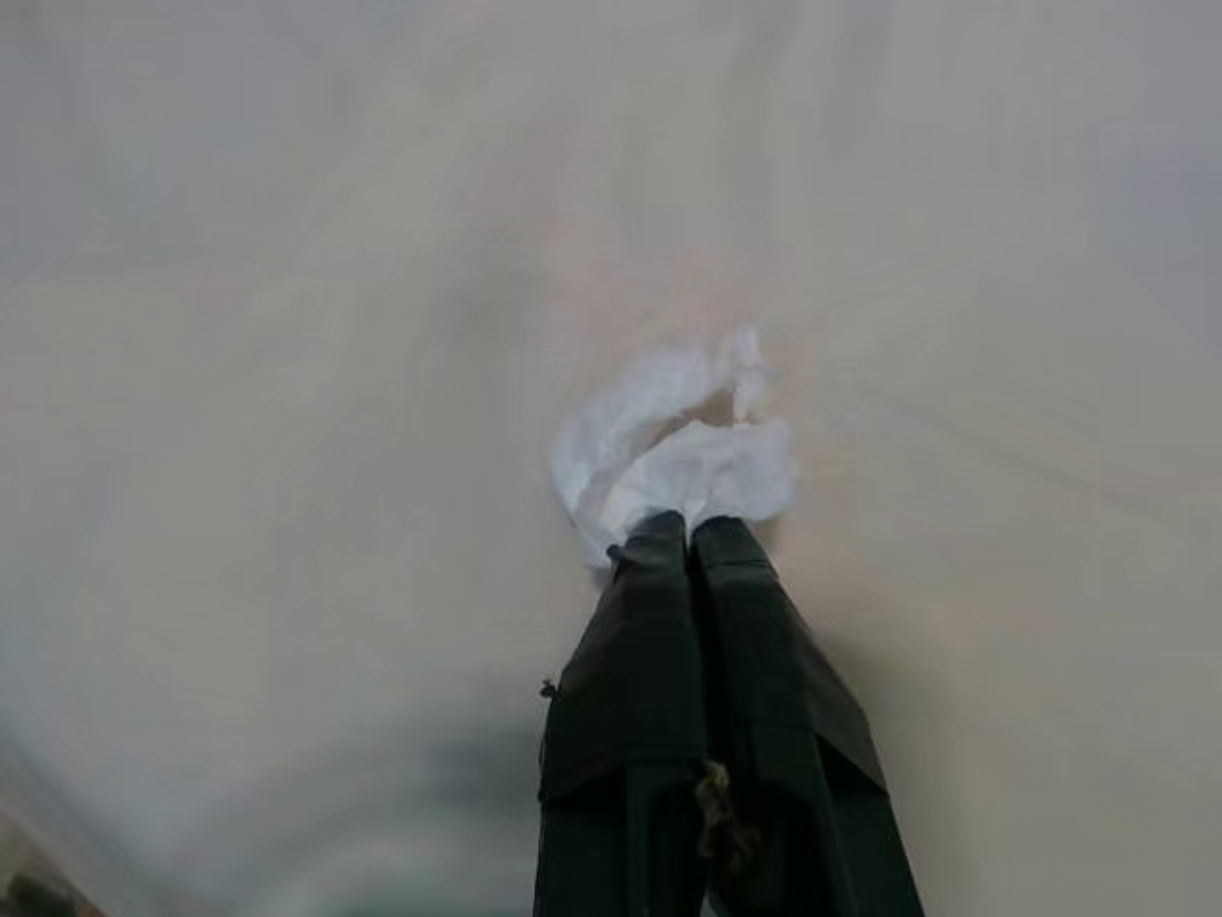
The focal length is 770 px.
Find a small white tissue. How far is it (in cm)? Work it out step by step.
Location: (617, 476)
Edge pixels: (553, 481), (751, 422)
Apparent size = √((751 - 553)² + (481 - 422)²) = 207 px
Physical size ≈ 3.0 cm
Depth = focal length × physical size / apparent size = 770 × 3.0 / 207 = 11.2 cm
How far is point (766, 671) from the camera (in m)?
0.068
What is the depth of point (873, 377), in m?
0.128
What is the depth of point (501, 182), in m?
0.179
